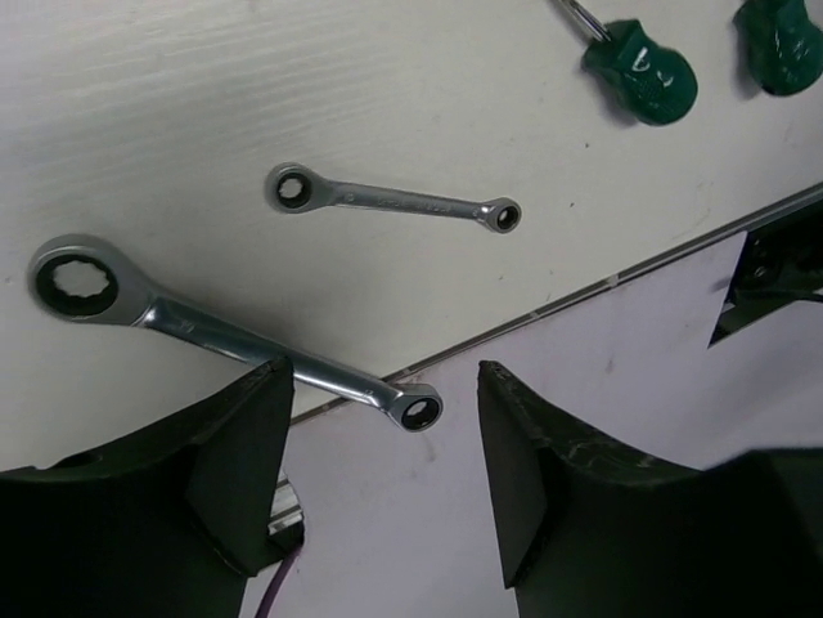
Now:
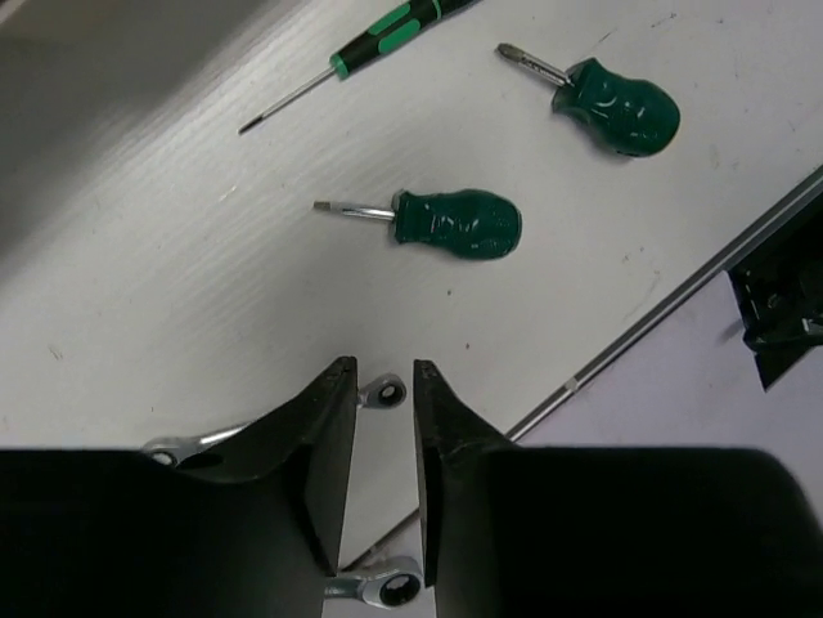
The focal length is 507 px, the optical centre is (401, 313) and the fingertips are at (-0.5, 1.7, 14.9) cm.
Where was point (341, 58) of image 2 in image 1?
out of view
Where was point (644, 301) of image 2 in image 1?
[690, 231]
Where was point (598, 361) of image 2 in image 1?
[640, 267]
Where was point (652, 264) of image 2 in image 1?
[709, 201]
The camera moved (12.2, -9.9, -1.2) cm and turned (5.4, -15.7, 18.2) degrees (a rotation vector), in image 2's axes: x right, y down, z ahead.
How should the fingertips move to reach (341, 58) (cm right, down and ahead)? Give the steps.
Match in image 1: out of view, so can't triangulate
Depth by eye ~ 21.2 cm
Right of the camera ~ -2.6 cm
Down from the camera ~ -10.8 cm
From the fingertips = (right, down, depth) - fingertips = (-2.6, -10.8, 21.2) - (-0.5, 1.7, 14.9) = (-2.1, -12.5, 6.3) cm
If I closed now, would that point be between the fingertips? no
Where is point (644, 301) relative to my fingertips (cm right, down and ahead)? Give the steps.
Match in image 1: (690, 231)
Lens distortion: small
Without the rotation = (690, 231) rotated by (-5.4, 15.7, -18.2) degrees = (857, 139)
Parallax in x = 857 - 644 = 213 px
Pixels from centre = 857 - 401 = 456 px
Depth = (focal length * move right - pixels from centre * move ahead) / parallax = (507 * 12.2 - 456 * (-1.2)) / 213 = (6185.4 - (-547.2)) / 213 = 6732.6 / 213 = 31.6 cm
Right of the camera ~ 15.3 cm
Down from the camera ~ -0.8 cm
From the fingertips = (right, down, depth) - fingertips = (15.3, -0.8, 31.6) - (-0.5, 1.7, 14.9) = (15.8, -2.5, 16.7) cm
If I closed now, would that point be between the fingertips? no
